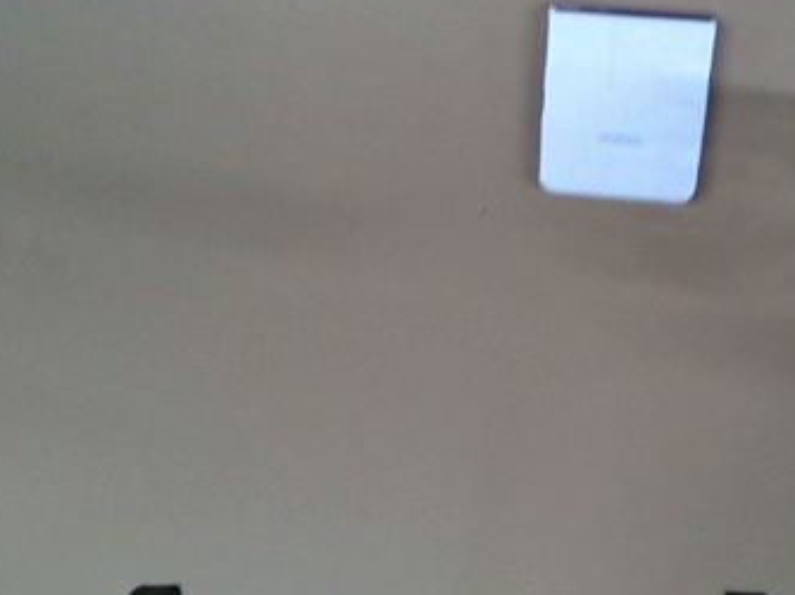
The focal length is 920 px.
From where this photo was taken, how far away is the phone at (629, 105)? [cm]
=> ~42.5 cm
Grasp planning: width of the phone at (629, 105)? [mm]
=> ~77 mm
